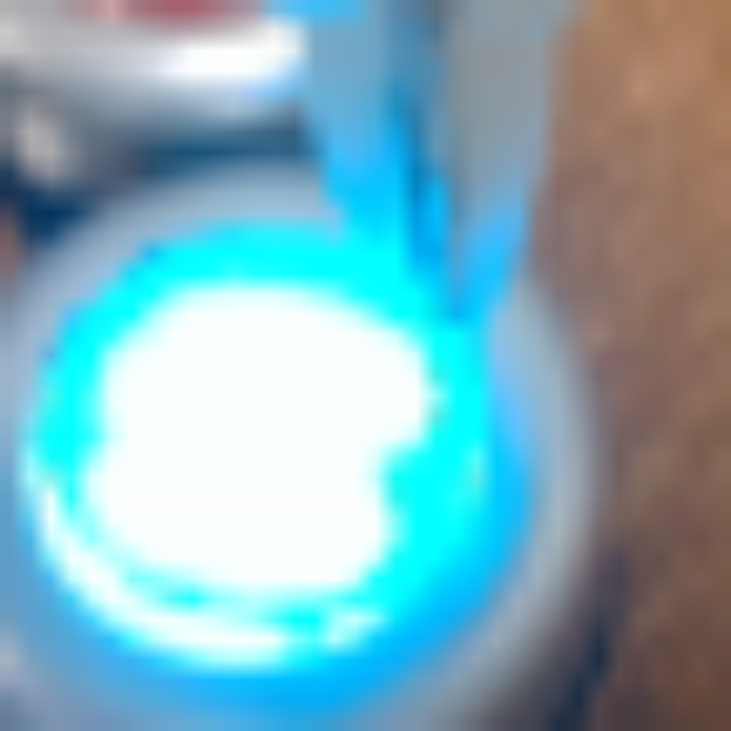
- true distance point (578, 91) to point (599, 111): 0.004 meters.
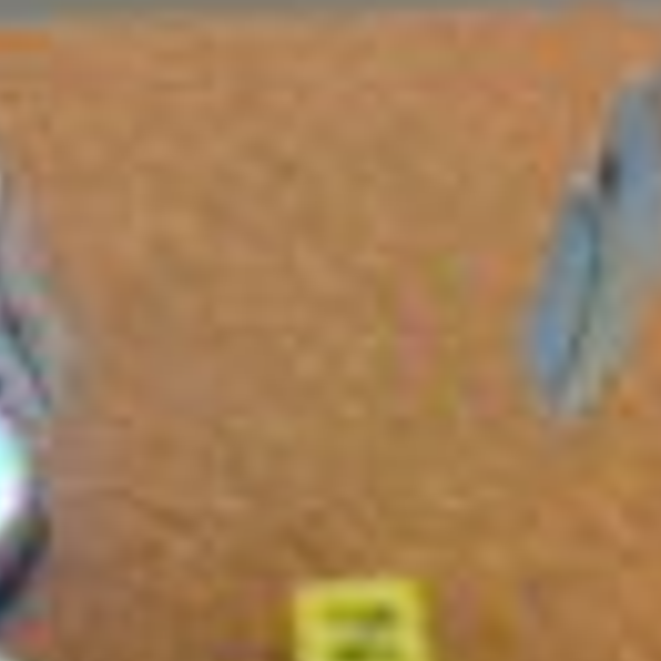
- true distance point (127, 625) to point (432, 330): 0.155 meters.
